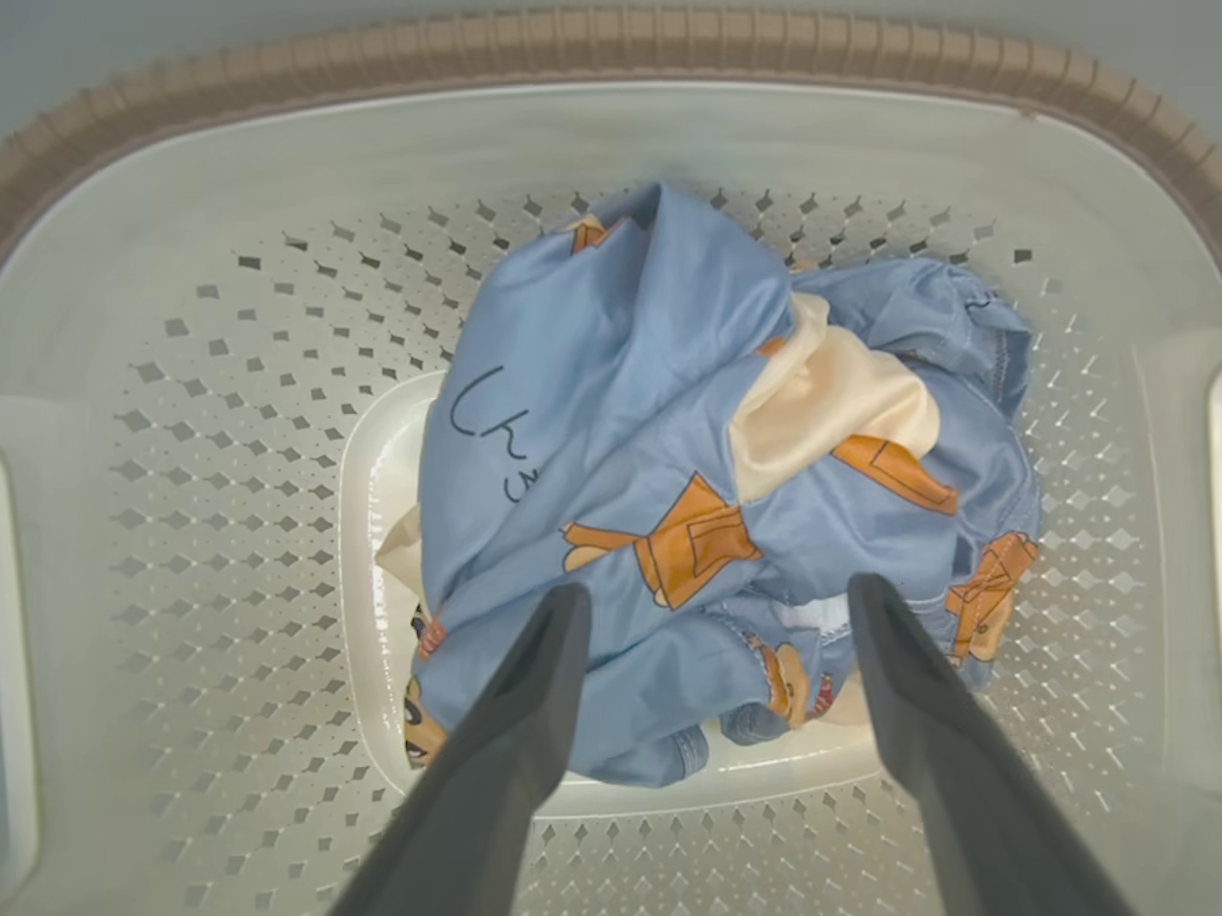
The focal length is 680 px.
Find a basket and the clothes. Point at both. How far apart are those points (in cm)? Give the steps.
Basket: pixel (600, 46), depth: about 13.3 cm
Clothes: pixel (651, 407), depth: about 14.5 cm
Gap in the image plane: about 7.1 cm
Depth gap = 14.5 - 13.3 = 1.2 cm
Total distance = sqrt(gap in the image plane^2 + depth gap^2) = sqrt(7.1^2 + 1.2^2) = 7.2 cm
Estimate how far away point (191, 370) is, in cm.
17.3
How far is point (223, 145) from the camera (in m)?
0.134
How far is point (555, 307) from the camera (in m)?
0.151
